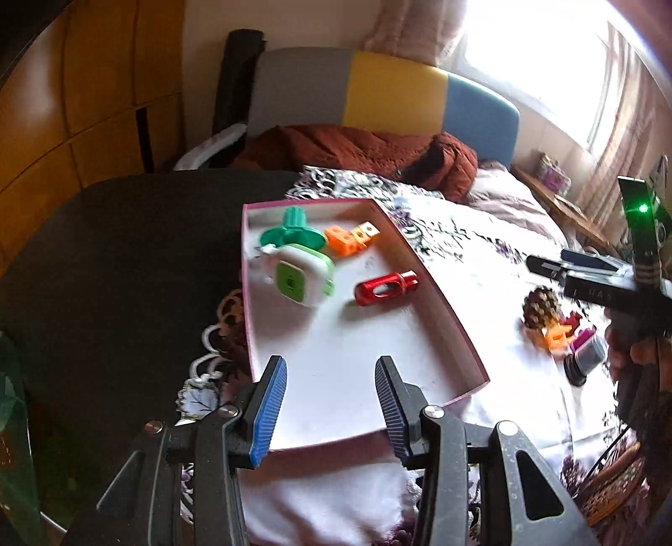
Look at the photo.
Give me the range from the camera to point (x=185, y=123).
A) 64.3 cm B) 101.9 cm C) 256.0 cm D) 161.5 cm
B
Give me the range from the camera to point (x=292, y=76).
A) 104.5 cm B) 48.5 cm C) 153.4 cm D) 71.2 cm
D
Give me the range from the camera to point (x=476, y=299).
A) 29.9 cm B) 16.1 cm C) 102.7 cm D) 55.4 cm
A
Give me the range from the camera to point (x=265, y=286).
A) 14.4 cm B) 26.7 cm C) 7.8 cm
B
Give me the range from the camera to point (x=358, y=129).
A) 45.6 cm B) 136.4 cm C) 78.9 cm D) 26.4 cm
C
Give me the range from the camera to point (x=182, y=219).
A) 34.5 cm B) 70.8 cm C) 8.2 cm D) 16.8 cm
A
